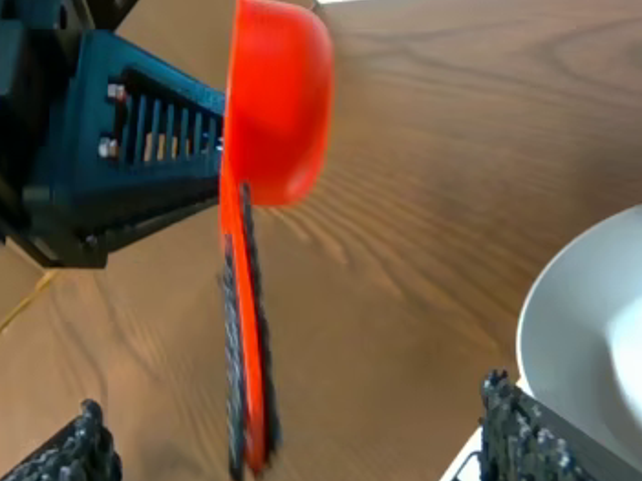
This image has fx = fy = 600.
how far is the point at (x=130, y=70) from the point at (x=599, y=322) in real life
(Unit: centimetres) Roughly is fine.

Roughly 22 cm in a straight line.

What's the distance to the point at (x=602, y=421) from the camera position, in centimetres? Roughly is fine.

Approximately 24 cm.

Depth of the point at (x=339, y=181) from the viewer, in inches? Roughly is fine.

Its depth is about 22 in.

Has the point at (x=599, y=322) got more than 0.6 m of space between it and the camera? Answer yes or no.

no

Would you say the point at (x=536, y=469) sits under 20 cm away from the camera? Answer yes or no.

yes

